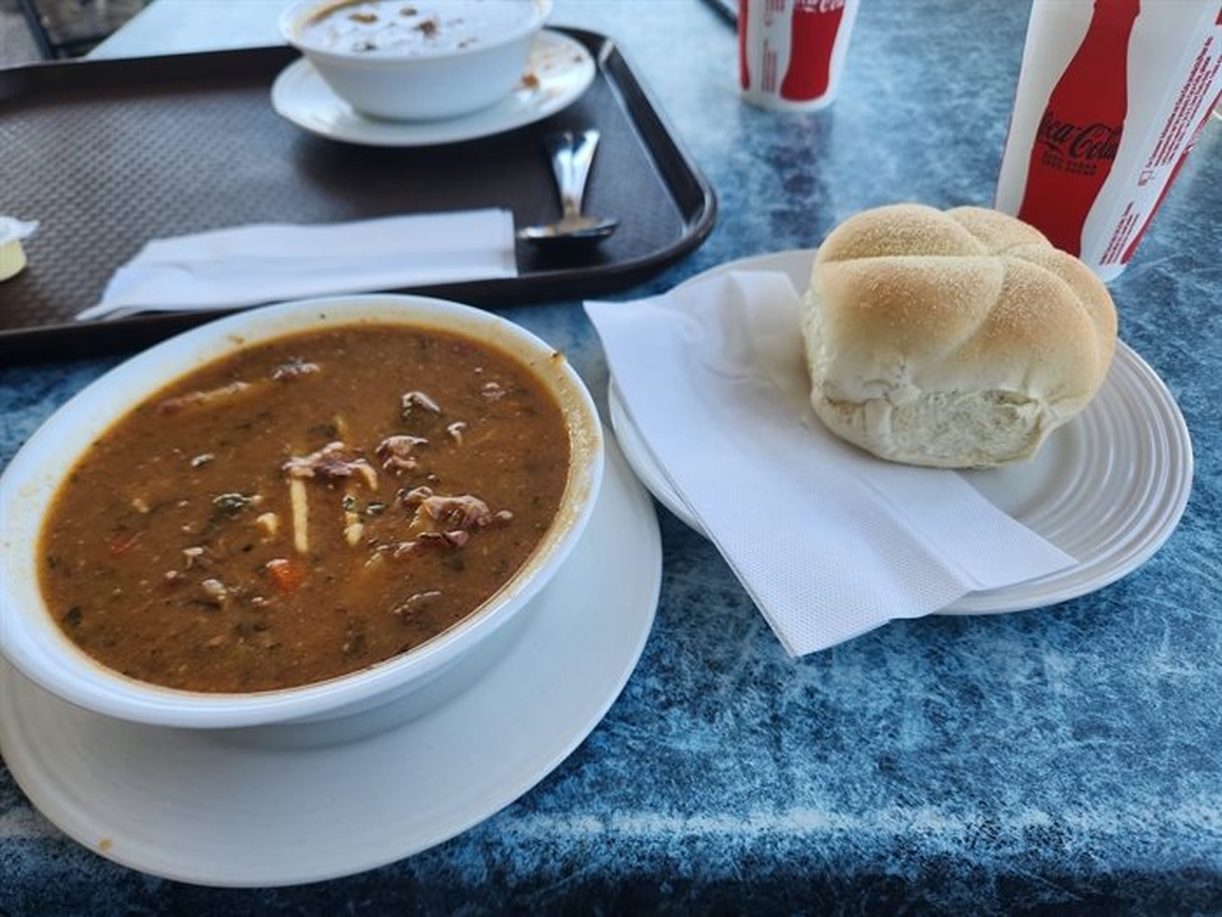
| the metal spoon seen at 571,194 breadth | 43mm |
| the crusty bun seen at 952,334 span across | 94mm |
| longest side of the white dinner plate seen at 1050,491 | 174mm |
